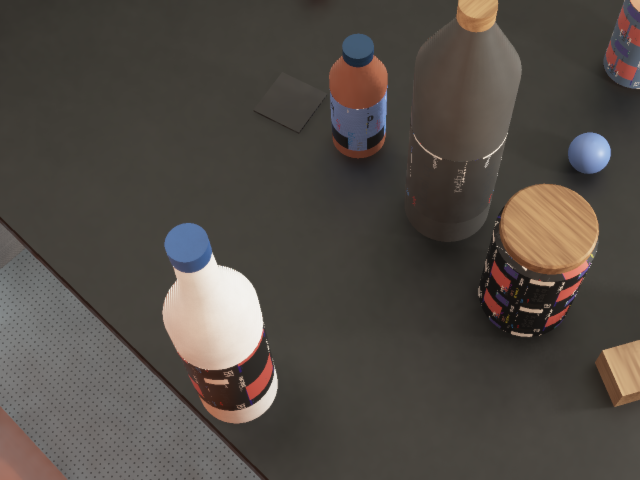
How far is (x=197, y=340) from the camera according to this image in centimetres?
72.5

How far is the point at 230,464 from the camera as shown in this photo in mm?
1700

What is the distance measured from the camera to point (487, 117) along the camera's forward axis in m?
0.783

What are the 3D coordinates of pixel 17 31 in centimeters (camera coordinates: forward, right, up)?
(112.7, -35.8, 24.7)

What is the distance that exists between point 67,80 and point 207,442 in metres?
0.838

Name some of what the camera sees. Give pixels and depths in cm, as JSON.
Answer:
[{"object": "ball", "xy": [589, 153], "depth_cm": 97.3}]

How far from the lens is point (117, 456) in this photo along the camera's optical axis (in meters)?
1.715

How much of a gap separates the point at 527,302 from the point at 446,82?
8.62 inches

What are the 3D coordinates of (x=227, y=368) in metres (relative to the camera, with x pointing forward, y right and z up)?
(0.766, -0.074, -0.103)

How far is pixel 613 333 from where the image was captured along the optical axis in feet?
3.033

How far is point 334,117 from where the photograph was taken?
984mm

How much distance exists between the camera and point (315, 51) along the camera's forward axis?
43.14 inches

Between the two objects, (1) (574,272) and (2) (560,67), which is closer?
(1) (574,272)

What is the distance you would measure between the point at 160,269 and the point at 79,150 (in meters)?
0.178

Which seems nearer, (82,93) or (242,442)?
(242,442)

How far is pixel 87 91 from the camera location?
3.553ft

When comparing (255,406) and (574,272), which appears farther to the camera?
(255,406)

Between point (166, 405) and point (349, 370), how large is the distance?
91.0 cm
